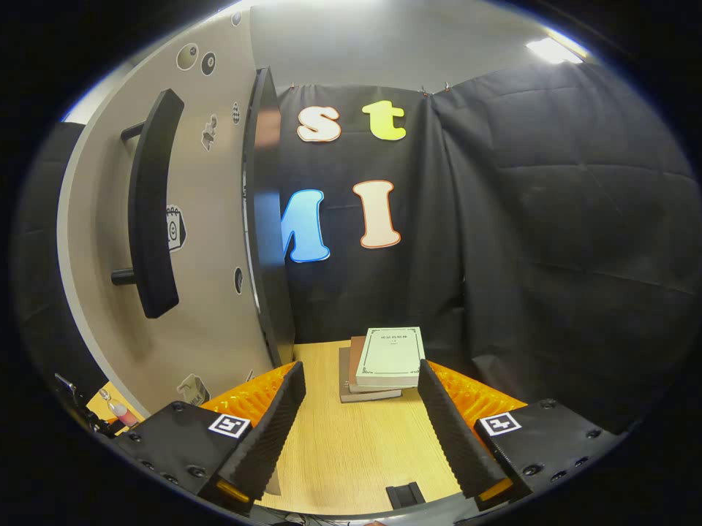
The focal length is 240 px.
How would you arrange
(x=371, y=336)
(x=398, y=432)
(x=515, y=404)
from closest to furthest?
(x=515, y=404) → (x=398, y=432) → (x=371, y=336)

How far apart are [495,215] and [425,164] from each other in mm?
345

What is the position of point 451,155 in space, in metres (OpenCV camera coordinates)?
(0.386, -0.477, 0.758)

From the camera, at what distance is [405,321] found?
2.785ft

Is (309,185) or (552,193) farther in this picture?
(309,185)

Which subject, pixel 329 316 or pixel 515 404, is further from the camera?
pixel 329 316

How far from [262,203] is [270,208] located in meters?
0.10

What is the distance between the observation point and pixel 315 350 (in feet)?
2.41

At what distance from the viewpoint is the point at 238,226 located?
1.074 ft

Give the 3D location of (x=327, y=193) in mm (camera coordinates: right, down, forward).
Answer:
(-84, -275, 780)

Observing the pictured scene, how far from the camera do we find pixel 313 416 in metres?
0.48

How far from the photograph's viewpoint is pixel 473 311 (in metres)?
0.74

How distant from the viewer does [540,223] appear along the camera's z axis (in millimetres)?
514

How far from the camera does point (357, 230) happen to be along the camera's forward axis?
31.63 inches

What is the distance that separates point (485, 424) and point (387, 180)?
86.3cm

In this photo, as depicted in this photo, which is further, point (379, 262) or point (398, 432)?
point (379, 262)

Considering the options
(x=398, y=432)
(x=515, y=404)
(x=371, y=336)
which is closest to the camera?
(x=515, y=404)

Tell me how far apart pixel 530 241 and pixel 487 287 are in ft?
0.78

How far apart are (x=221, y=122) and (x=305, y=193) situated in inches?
21.92

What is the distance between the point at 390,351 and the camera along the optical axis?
0.55 metres

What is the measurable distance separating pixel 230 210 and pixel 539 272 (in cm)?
79.4

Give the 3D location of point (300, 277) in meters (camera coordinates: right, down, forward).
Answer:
(-0.174, 0.055, 0.779)

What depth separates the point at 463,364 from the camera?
2.451 ft
